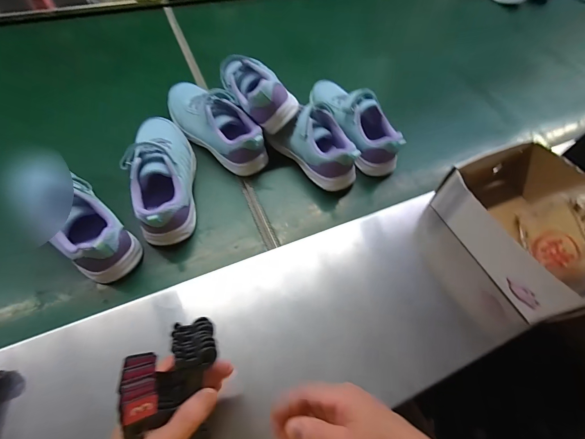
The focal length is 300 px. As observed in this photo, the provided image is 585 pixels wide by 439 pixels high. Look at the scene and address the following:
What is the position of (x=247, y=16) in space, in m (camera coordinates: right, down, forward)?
(-0.132, -0.591, 0.871)

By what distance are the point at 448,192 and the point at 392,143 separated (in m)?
0.12

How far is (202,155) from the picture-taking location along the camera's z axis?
0.55m

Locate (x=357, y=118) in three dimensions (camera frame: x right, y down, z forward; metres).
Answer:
(0.115, -0.179, 0.528)

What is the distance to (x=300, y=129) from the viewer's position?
19.87 inches

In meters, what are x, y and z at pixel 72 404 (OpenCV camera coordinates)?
(-0.250, 0.211, 0.340)

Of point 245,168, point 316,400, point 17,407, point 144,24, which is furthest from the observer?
point 144,24

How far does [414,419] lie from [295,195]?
1.663 feet

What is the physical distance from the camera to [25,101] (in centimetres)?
103.2

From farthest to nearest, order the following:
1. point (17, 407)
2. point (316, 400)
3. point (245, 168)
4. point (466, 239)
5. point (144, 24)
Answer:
point (144, 24) → point (245, 168) → point (466, 239) → point (17, 407) → point (316, 400)

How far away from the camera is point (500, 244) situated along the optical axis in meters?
0.41

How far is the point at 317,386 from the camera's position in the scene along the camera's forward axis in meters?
0.28

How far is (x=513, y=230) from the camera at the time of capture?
1.637 feet

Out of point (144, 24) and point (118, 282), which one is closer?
point (118, 282)

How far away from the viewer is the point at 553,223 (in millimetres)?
424

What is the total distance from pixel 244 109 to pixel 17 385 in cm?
48.5

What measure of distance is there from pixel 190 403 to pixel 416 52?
0.94 meters

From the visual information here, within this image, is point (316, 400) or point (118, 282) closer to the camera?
point (316, 400)

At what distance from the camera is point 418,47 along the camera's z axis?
824 mm

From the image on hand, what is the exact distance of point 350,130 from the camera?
0.54 meters

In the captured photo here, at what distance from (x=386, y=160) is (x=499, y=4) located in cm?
104.4

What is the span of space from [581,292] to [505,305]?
9.4cm

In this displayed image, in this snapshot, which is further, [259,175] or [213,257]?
[259,175]
